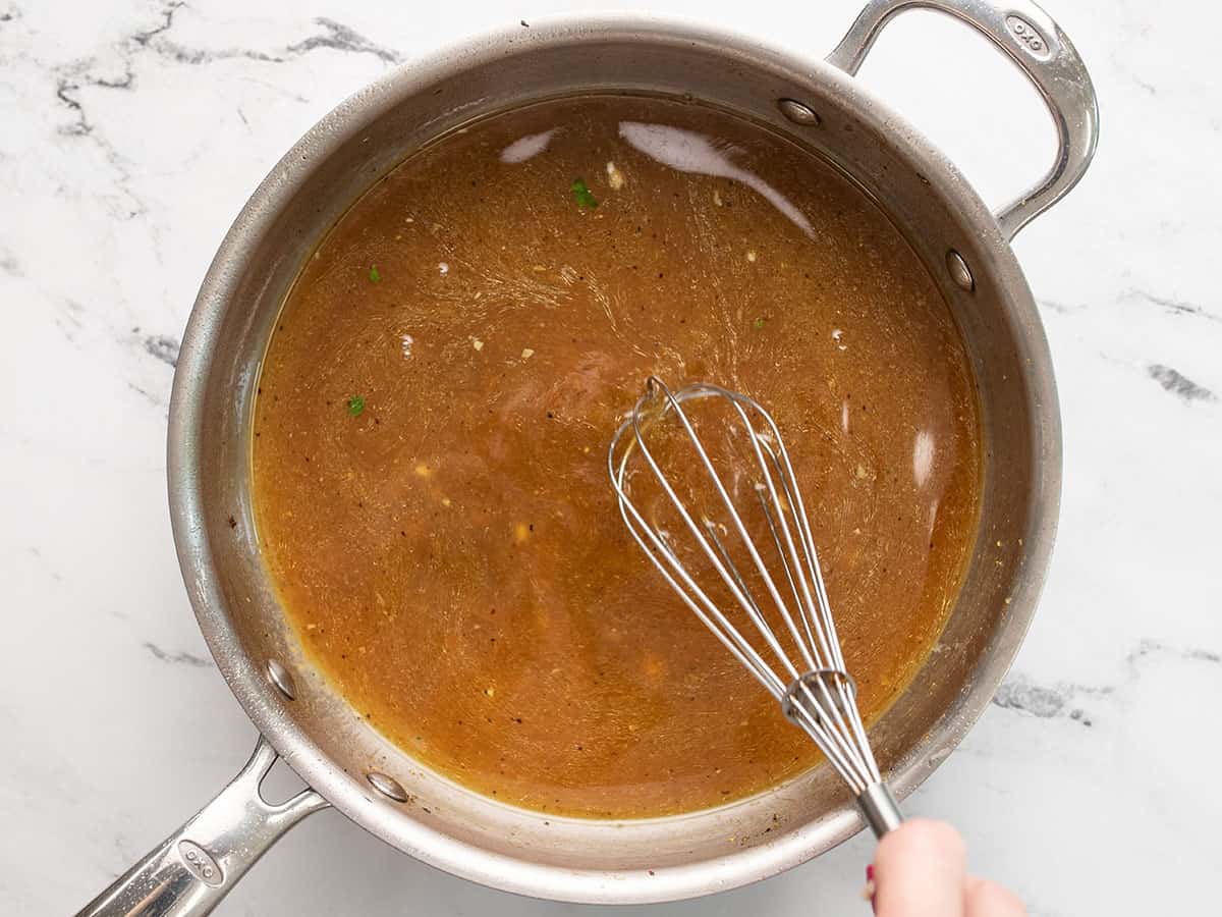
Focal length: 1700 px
**Question:** Estimate the actual length of the whisk wire. Answer in inches.
**Answer:** 6.1in or so.

**Question:** Measure how far the pan interior at <318, 699> and the whisk wire at <751, 582> are from each other. Answer in inches.
**Answer:** They're about 5.6in apart.

**Question:** How wide is the pan interior from the gripper's point of view? Answer in inches.
**Answer:** Somewhere near 10.6in.

